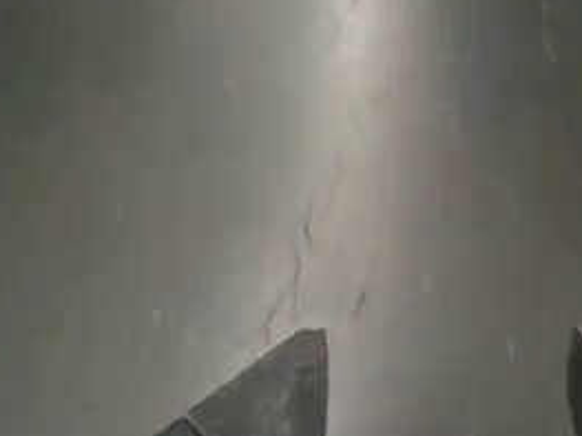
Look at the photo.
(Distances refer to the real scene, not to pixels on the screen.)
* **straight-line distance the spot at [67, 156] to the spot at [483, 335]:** 0.175 m
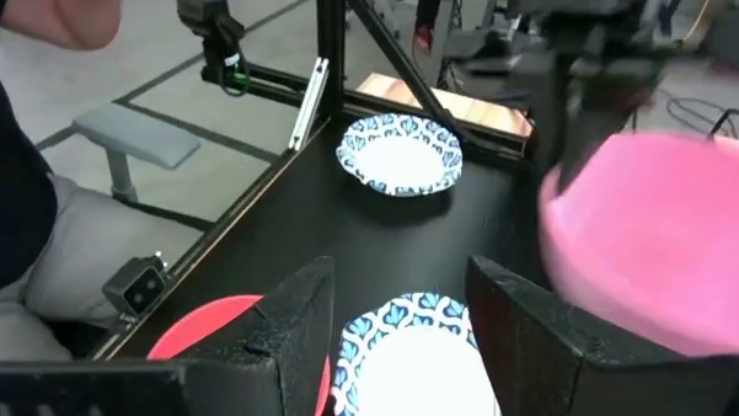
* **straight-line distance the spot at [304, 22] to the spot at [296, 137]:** 2.808 m
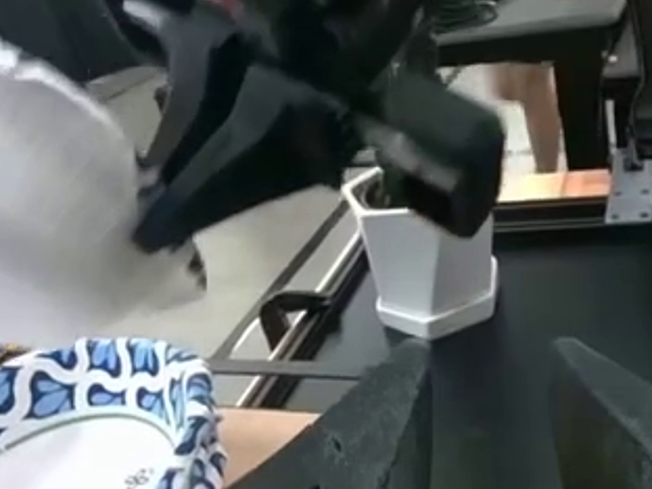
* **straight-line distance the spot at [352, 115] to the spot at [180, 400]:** 0.165 m
